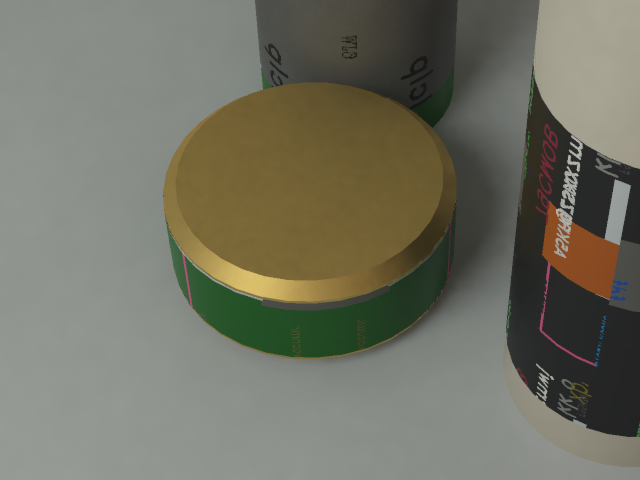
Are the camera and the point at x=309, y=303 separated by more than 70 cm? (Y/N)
N
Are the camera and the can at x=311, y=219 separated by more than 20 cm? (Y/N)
Y
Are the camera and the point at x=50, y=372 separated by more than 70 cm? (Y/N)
N
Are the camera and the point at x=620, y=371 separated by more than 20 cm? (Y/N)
Y
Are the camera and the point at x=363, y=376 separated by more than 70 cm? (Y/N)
N
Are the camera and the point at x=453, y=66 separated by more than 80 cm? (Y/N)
N
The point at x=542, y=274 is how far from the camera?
37.4 cm
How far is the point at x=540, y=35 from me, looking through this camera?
33.2 cm
